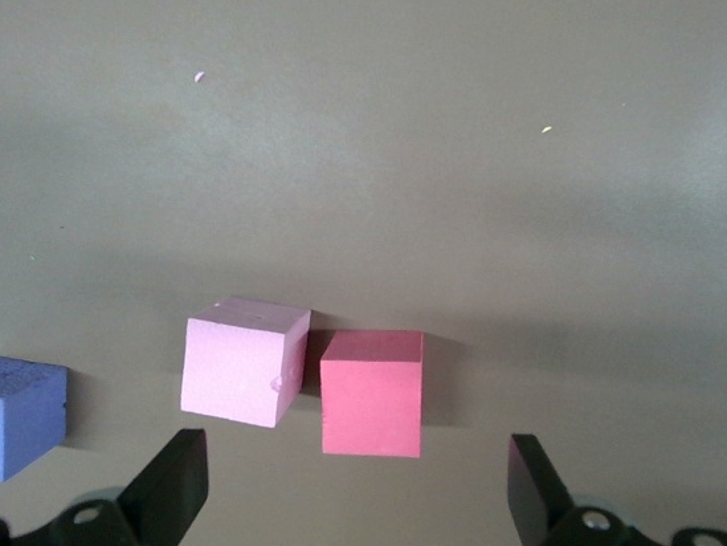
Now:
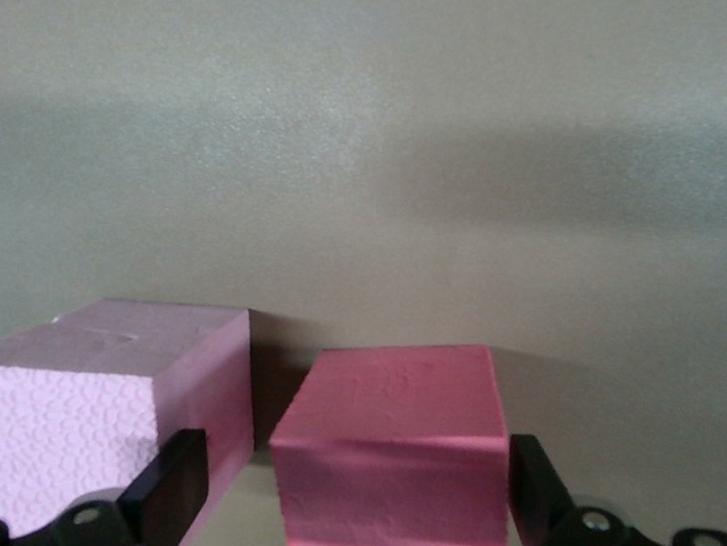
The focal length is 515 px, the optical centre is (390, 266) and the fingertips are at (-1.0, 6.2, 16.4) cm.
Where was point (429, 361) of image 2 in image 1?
[392, 336]
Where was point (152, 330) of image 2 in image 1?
[269, 314]
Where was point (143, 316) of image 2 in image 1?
[260, 307]
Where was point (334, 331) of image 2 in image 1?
[351, 322]
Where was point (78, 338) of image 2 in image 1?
[238, 314]
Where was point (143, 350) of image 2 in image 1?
[272, 323]
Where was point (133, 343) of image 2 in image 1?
[265, 319]
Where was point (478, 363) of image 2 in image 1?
[415, 338]
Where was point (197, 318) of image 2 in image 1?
[287, 311]
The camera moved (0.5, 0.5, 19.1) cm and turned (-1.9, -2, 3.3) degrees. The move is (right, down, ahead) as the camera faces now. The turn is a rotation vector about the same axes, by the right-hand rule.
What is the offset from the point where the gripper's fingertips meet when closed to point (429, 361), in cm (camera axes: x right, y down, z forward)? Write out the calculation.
Match in image 1: (392, 336)
Lens distortion: small
Corrected for the turn = (392, 336) rotated by (1.9, 2, -3.3) degrees = (413, 318)
Disparity in y = 318 − 361 = -43 px
Pixels from centre = 318 − 266 = 52 px
Depth = (focal length × move down − pixels from centre × move ahead) ÷ disparity = (515 × 0.5 − 52 × 19.1) ÷ (-43) = (257.5 − 993.2) ÷ (-43) = -735.7 ÷ (-43) = 17.1 cm
Right of the camera = (x − centre x) × depth ÷ focal length = (429 − 390) × 17.1 ÷ 515 = 1.3 cm
Down from the camera = (y − centre y) × depth ÷ focal length = (361 − 266) × 17.1 ÷ 515 = 3.2 cm
From the fingertips = (right, down, depth) − fingertips = (1.3, 3.2, 17.1) − (-1.0, 6.2, 16.4) = (2.3, -3.0, 0.7) cm
Is that point where the fingertips would close? no
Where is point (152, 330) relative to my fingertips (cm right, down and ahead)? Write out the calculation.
Match in image 1: (269, 314)
Lens distortion: small
Corrected for the turn = (269, 314) rotated by (1.9, 2, -3.3) degrees = (291, 303)
Disparity in x = 291 − 152 = 139 px
Pixels from centre = 291 − 390 = -99 px
Depth = (focal length × move right − pixels from centre × move ahead) ÷ disparity = (515 × 0.5 − (-99) × 19.1) ÷ 139 = (257.5 − (-1890.9)) ÷ 139 = 2148.4 ÷ 139 = 15.5 cm
Right of the camera = (x − centre x) × depth ÷ focal length = (152 − 390) × 15.5 ÷ 515 = -7.2 cm
Down from the camera = (y − centre y) × depth ÷ focal length = (330 − 266) × 15.5 ÷ 515 = 1.9 cm
From the fingertips = (right, down, depth) − fingertips = (-7.2, 1.9, 15.5) − (-1.0, 6.2, 16.4) = (-6.2, -4.3, -0.9) cm
Is that point where the fingertips would close? no
